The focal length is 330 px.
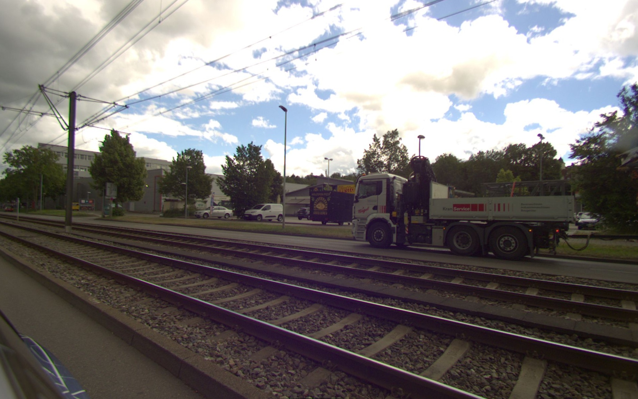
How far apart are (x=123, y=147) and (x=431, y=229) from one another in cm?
4659

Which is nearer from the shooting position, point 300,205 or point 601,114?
point 601,114

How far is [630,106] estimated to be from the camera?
17088 millimetres

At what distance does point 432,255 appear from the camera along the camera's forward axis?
11.2m

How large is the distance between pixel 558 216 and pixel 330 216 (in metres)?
17.5

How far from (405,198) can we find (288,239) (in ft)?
24.2

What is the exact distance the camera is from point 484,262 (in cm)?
962

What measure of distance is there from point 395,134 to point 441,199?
13.7m

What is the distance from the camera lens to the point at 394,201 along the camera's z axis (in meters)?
13.0

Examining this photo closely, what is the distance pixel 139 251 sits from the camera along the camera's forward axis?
10583 millimetres

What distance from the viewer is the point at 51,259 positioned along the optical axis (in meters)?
8.61

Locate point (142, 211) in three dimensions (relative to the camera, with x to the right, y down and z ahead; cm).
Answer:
(-3873, 289, 7480)

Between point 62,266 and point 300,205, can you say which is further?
point 300,205

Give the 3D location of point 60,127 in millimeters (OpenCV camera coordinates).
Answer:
(-13496, -3653, 17656)

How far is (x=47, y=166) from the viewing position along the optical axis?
76.8m

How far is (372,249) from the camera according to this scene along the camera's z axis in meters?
13.0

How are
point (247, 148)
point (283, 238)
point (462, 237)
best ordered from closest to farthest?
point (462, 237)
point (283, 238)
point (247, 148)

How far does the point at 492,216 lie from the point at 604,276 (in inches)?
138

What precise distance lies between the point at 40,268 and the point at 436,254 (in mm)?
11269

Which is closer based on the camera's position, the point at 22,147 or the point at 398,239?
the point at 398,239

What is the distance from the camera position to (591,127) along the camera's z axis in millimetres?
17432

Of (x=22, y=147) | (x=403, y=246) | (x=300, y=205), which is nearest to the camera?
(x=403, y=246)

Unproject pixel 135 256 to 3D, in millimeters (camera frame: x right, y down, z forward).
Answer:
(-4902, 1556, 9111)
